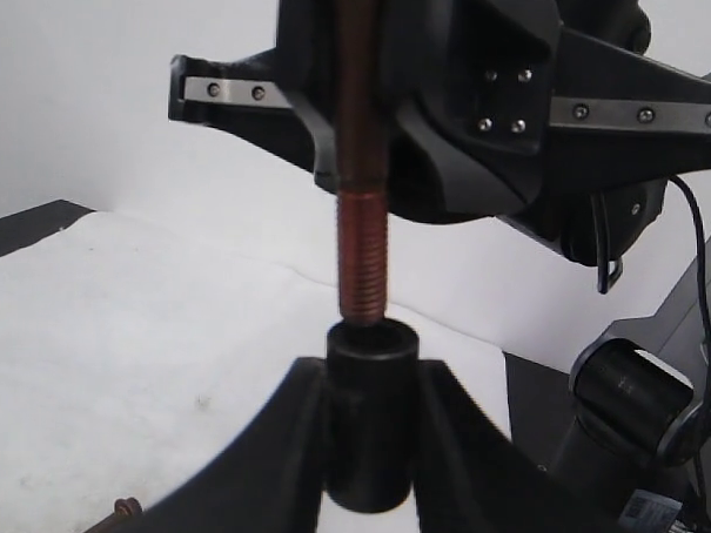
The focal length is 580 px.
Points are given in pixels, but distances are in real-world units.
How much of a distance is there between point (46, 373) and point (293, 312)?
0.949ft

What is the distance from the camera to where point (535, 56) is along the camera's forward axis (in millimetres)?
131

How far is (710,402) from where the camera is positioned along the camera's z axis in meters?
0.436

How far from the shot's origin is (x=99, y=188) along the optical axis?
0.822 meters

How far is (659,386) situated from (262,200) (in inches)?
20.21

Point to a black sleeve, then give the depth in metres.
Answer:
(370, 416), 0.101 metres

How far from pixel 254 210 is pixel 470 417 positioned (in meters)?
0.715

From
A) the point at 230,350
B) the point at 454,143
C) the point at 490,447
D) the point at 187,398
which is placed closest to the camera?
the point at 490,447

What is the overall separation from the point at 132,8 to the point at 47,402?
478 millimetres

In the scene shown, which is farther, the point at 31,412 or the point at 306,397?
the point at 31,412

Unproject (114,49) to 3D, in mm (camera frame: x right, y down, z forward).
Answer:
(-303, -273, 725)

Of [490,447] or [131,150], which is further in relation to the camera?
[131,150]

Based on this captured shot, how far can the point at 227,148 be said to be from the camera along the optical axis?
2.462ft

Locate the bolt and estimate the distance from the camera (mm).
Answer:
[361,257], 101 mm

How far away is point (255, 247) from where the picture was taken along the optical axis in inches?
31.73

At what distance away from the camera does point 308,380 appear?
0.343 ft

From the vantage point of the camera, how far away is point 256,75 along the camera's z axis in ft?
0.564

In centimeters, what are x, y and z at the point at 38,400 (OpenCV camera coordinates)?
(-25.1, 10.6, 47.1)

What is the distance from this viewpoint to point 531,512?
0.225 ft
